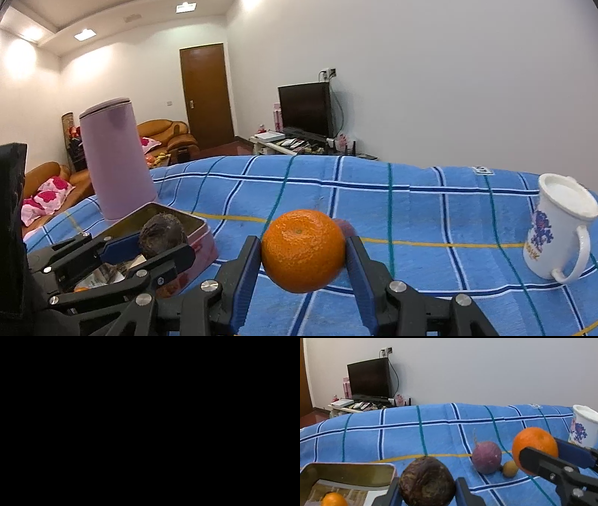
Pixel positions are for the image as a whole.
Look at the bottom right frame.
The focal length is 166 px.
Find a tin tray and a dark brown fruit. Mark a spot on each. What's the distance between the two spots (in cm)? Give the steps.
Tin tray: at (352, 472), depth ~ 21.3 cm
Dark brown fruit: at (427, 485), depth ~ 10.2 cm
Offset across the image ~ 10.8 cm
Depth offset = 21.3 - 10.2 = 11.1 cm
Straight-line distance = sqrt(offset across the image**2 + depth offset**2) = sqrt(10.8**2 + 11.1**2) = 15.5 cm
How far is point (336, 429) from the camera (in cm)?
31.2
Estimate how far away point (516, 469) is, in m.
0.227
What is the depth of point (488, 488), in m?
0.219
